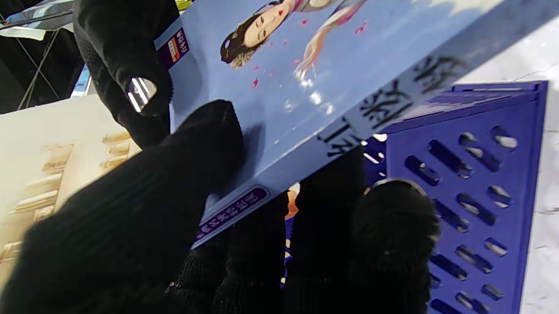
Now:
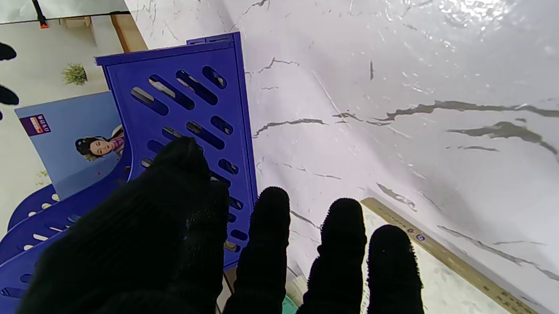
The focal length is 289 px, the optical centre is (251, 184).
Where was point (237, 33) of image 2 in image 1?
[543, 82]
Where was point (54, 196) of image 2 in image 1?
hidden
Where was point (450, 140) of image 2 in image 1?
out of view
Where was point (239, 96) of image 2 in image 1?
[528, 161]
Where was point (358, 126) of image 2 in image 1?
out of view
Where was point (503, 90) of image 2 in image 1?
out of view
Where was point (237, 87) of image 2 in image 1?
[528, 150]
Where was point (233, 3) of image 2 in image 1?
[544, 47]
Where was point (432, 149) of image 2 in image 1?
out of view
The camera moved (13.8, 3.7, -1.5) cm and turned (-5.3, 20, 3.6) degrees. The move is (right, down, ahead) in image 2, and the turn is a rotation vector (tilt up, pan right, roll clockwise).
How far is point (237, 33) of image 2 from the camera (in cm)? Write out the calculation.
Match in image 1: (543, 82)
Lens distortion: too large to triangulate
Depth ≈ 26.6 cm
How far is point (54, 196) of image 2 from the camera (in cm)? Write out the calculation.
Match in image 1: hidden, so can't triangulate
Depth ≈ 39.2 cm
